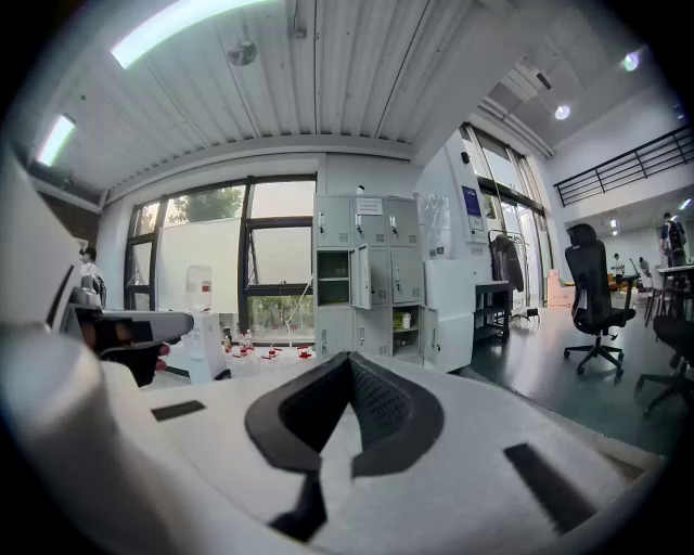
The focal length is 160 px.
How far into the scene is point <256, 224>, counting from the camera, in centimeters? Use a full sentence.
The estimated depth of point <256, 224> from the camera is 181.1 cm.
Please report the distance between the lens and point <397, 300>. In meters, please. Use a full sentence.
The distance from the camera to point <397, 300> is 1.250 m.
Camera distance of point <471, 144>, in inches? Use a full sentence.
The z-distance from the camera to point <471, 144> is 96.0 in.
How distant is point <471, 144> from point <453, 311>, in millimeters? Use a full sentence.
The estimated distance from point <471, 144> to point <453, 311> is 3673 mm.
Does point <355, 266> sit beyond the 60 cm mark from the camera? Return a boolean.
true
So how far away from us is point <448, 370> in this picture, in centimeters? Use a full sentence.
Measured from the camera, point <448, 370> is 120.6 cm away.
